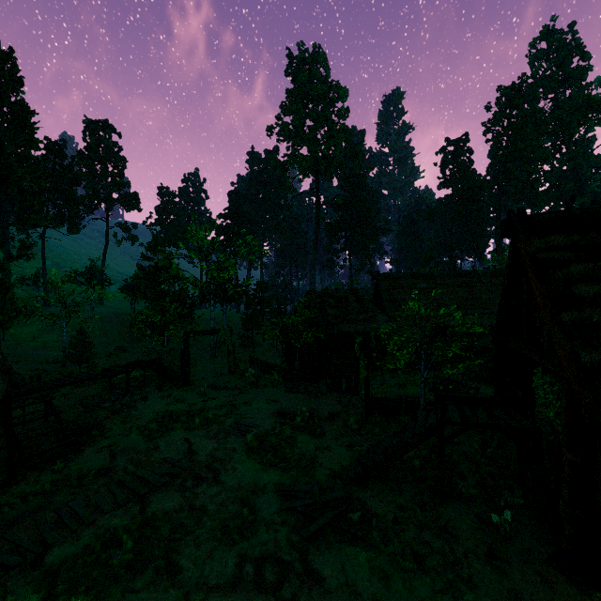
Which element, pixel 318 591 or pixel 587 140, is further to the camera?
pixel 587 140

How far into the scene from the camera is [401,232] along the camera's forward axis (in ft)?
220

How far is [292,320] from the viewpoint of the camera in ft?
61.3

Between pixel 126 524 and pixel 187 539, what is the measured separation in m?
1.85

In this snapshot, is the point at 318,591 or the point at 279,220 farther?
the point at 279,220

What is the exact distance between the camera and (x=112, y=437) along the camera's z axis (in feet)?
41.0

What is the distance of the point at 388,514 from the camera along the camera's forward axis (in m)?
7.58

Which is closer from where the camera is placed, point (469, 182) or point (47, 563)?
point (47, 563)

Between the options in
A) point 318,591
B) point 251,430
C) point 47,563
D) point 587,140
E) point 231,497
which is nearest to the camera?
point 318,591

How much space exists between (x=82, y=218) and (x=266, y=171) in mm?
36546

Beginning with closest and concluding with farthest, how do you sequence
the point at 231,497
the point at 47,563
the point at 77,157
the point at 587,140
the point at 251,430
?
the point at 47,563 → the point at 231,497 → the point at 251,430 → the point at 77,157 → the point at 587,140

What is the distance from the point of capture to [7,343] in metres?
30.4

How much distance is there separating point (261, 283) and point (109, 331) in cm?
2050

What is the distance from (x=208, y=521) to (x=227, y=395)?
34.0ft

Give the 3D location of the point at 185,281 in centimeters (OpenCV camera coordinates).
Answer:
(-1128, -189, 2945)

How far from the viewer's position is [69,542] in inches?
282

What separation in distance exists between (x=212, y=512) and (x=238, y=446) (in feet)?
11.0

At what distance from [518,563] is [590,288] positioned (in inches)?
240

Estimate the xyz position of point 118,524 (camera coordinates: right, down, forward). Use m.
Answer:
(-4.66, 5.74, 7.70)

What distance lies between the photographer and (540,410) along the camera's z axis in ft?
26.8

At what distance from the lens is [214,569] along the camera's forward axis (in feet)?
20.7

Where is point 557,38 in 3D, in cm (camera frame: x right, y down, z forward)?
(4642, -4744, 5431)

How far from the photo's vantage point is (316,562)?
6.43 metres
